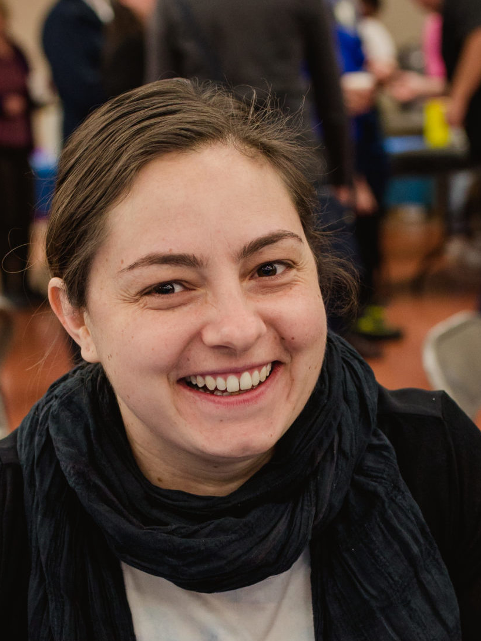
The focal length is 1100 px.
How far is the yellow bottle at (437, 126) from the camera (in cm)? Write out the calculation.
Edge pixels: (432, 98), (438, 149)
Physical size ≈ 31.6 cm
Size in the image = √((438 - 432)² + (149 - 98)²) = 51 px
Distance from the camera = focal length × physical size / size in the image = 1100 × 31.6 / 51 = 681.6 cm
